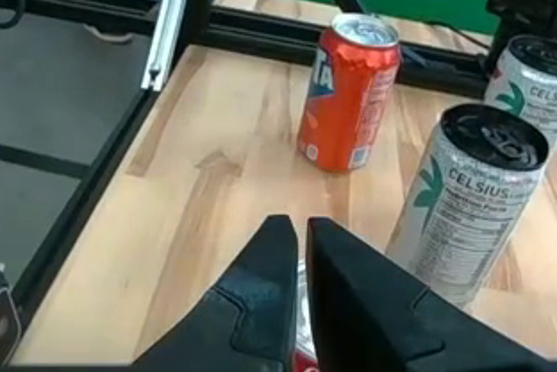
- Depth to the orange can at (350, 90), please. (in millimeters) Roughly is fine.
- 447 mm
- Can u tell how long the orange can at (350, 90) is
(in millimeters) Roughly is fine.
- 131 mm
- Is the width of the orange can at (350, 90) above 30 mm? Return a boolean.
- True
